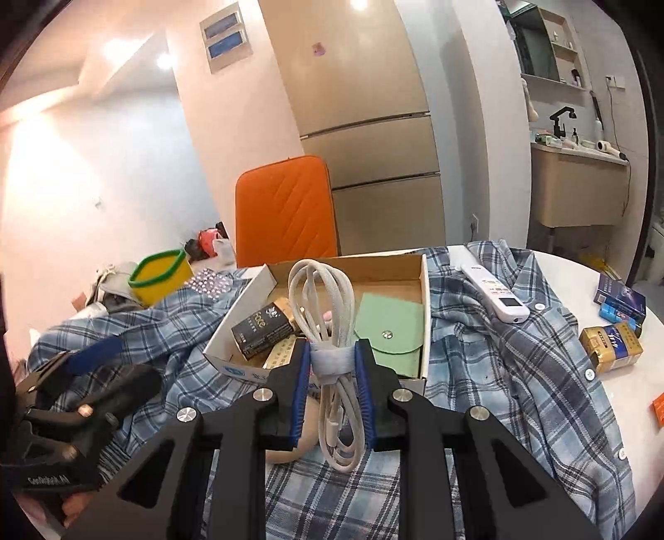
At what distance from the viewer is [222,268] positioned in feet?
8.075

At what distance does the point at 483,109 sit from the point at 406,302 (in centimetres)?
103.5

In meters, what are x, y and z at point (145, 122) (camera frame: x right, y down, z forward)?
(-2.272, -1.911, 2.011)

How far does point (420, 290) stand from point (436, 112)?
136.8cm

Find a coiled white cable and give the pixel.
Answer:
[328, 332]

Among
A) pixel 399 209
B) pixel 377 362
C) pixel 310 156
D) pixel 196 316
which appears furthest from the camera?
pixel 399 209

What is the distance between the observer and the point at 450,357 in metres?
0.225

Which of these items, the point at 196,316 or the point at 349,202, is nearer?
the point at 196,316

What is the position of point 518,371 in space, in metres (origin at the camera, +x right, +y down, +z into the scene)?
(0.173, 0.085, 0.178)

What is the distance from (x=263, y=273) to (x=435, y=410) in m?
0.353

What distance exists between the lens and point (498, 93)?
2.222 feet

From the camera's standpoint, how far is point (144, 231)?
230.3 centimetres

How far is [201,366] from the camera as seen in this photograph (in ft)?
1.001

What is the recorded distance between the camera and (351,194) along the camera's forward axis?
3.342ft

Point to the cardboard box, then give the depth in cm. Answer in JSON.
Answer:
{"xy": [425, 291], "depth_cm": 26.1}

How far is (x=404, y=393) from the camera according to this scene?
7.9cm

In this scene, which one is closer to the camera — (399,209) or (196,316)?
(196,316)

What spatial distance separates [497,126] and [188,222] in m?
3.367

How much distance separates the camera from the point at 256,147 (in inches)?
56.68
